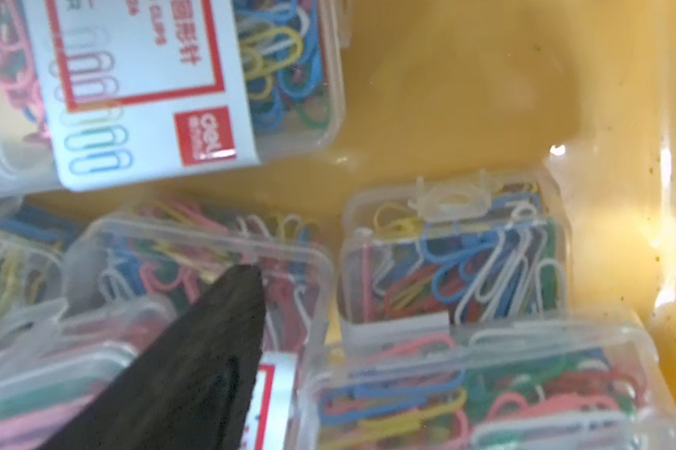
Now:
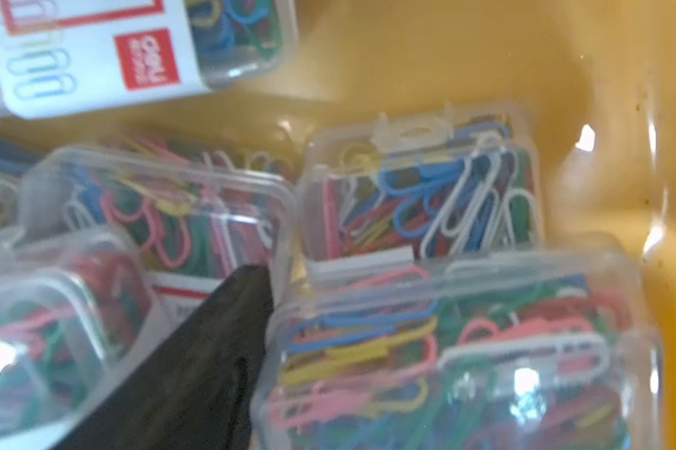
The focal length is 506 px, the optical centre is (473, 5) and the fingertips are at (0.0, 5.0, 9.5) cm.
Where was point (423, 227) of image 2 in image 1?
[459, 292]
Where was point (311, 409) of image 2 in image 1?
out of view
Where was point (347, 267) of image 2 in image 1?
[382, 332]
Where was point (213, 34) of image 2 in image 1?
[265, 108]
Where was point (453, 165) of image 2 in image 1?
[490, 235]
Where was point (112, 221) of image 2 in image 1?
[152, 290]
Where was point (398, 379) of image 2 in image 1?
out of view
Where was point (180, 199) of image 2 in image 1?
[219, 268]
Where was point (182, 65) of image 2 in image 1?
[238, 141]
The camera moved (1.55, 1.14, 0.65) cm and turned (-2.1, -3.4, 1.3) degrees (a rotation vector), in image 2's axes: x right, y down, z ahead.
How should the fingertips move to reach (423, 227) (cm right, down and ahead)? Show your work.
Same point in image 1: (459, 292)
Lens distortion: small
Without the rotation = (459, 292) rotated by (2.1, 3.4, -1.3) degrees = (495, 268)
Parallax in x = 495 - 423 = 72 px
Pixels from centre = 495 - 473 = 22 px
Depth = (focal length · move right - pixels from centre · move ahead) / parallax = (506 · 1.55 - 22 · 0.65) / 72 = (784.3 - 14.3) / 72 = 770 / 72 = 10.7 cm
Right of the camera ≈ -1.1 cm
Down from the camera ≈ 4.4 cm
Offset = (right, down, depth) - fingertips = (-1.1, 4.4, 10.7) - (0.0, 5.0, 9.5) = (-1.1, -0.6, 1.2) cm
Between the fingers? maybe
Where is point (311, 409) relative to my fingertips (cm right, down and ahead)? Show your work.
Same point in image 1: out of view, so can't triangulate
Depth by eye ≈ 8.4 cm
Right of the camera ≈ -2.7 cm
Down from the camera ≈ 6.3 cm
Offset = (right, down, depth) - fingertips = (-2.7, 6.3, 8.4) - (0.0, 5.0, 9.5) = (-2.7, 1.3, -1.1) cm
Between the fingers? maybe
